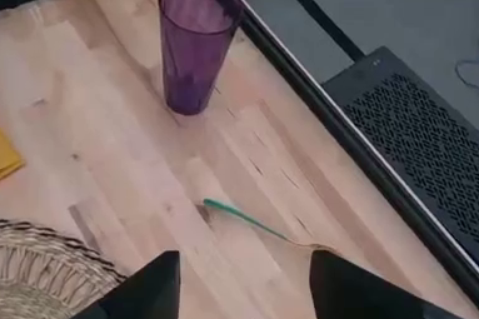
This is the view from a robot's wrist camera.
[request] Project the fingertip-to-teal-handled utensil at pixel column 245, row 218 vector onto the approach axis: how long is it in inches? A rough figure will do.
[reply] 14 inches.
[request] Please say if the teal-handled utensil at pixel column 245, row 218 is on the left or right of the tool.
[reply] Right.
